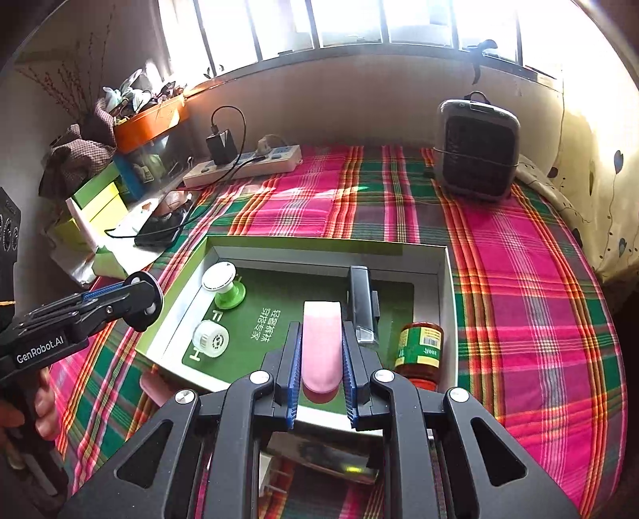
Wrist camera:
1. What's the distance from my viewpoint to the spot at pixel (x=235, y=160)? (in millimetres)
449
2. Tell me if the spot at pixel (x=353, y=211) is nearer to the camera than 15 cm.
No.
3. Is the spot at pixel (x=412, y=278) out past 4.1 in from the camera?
Yes.
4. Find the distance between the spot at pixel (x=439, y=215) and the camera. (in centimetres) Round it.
27
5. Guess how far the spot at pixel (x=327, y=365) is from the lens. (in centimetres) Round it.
10
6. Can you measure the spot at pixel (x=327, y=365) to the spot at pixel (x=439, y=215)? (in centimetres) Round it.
25
